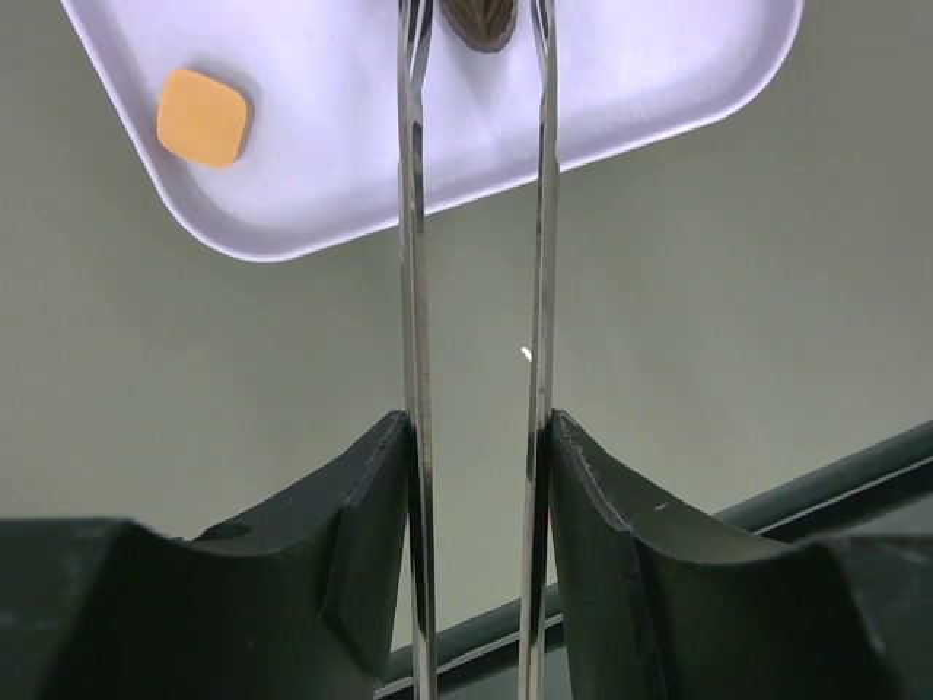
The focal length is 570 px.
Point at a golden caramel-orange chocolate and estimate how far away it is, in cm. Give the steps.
Position in the image: (204, 117)
Endpoints: (188, 161), (215, 81)
Size in pixels = √((215 - 188)² + (161 - 81)²) = 84 px
Physical size ≈ 2.8 cm
Distance = focal length × physical size / size in pixels = 570 × 2.8 / 84 = 19.0 cm
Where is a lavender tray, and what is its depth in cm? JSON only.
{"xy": [336, 159], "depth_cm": 20.1}
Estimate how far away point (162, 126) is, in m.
0.186
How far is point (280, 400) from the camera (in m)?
0.239
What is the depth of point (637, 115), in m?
0.201
